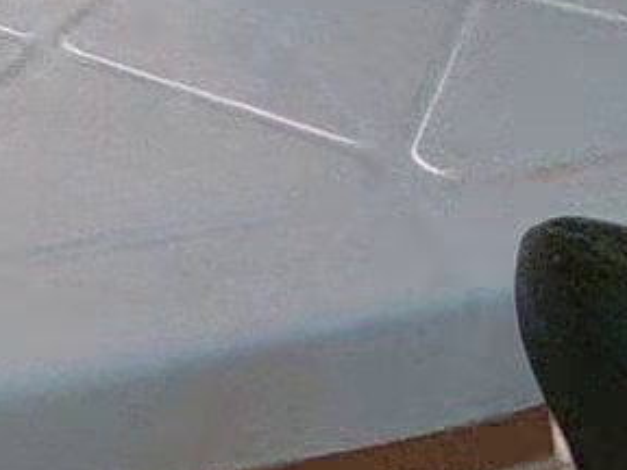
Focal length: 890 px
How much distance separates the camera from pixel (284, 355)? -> 167 mm or so.
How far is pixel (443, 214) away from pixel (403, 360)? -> The distance is about 38 mm.
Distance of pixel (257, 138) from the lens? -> Maybe 218 mm.
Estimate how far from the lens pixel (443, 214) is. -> Looks like 200 mm.
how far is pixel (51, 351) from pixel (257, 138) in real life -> Somewhere around 81 mm.
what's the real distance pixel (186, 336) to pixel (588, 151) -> It comes to 113 mm.
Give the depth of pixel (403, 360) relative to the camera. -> It's roughly 178 mm from the lens.
